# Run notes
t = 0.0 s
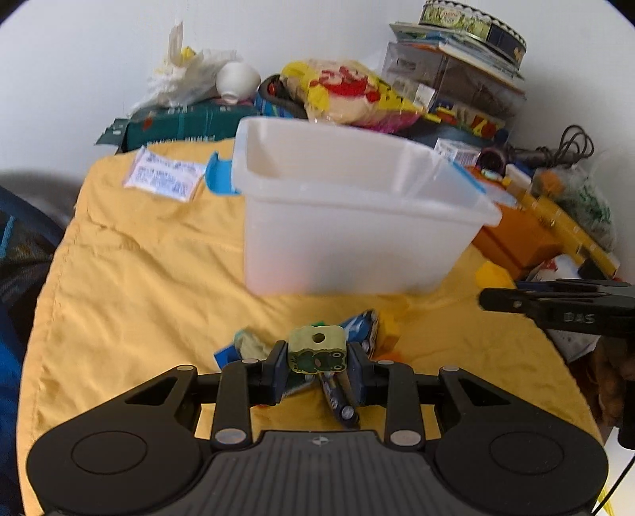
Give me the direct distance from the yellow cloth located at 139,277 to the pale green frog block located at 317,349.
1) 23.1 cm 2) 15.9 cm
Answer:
1) 23.1 cm
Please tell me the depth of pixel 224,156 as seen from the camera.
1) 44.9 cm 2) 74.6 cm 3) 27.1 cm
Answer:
1) 44.9 cm
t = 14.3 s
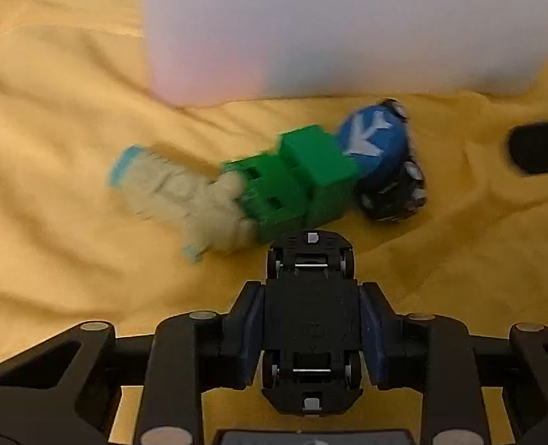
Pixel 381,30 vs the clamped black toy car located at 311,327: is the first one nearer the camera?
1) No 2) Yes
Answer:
1) No
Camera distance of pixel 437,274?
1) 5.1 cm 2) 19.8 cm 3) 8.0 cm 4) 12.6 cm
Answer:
2) 19.8 cm
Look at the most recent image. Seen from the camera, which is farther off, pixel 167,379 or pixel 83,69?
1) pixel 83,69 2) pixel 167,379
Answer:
1) pixel 83,69
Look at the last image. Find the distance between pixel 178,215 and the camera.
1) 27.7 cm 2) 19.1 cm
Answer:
2) 19.1 cm
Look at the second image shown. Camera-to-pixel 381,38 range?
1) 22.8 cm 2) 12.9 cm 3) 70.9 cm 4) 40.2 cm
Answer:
1) 22.8 cm
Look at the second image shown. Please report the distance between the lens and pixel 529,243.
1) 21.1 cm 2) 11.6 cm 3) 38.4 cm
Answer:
1) 21.1 cm
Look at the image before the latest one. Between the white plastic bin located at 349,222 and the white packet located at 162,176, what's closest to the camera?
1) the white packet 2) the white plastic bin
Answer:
2) the white plastic bin
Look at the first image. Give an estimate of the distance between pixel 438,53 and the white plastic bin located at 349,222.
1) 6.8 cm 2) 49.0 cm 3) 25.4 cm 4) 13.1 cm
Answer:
2) 49.0 cm
